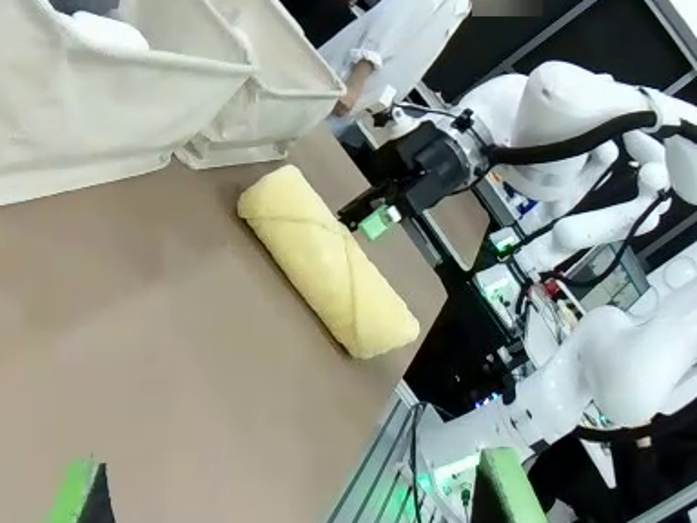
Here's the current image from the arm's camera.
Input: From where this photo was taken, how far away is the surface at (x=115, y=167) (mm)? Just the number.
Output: 510
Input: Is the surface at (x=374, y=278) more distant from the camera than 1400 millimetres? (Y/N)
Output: N.
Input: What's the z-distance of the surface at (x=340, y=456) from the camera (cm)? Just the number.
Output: 55.2
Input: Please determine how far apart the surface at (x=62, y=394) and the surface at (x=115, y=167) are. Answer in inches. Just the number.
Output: 8.9
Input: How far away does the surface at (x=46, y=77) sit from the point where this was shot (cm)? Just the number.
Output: 32.5
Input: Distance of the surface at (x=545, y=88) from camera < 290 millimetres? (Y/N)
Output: N.
